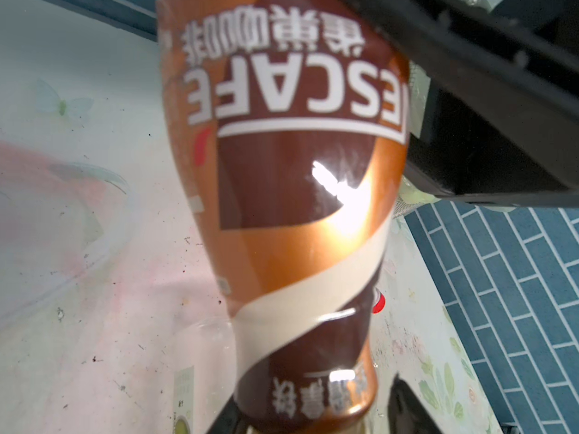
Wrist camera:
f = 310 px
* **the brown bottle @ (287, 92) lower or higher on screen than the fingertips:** higher
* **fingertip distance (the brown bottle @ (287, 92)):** 82 mm
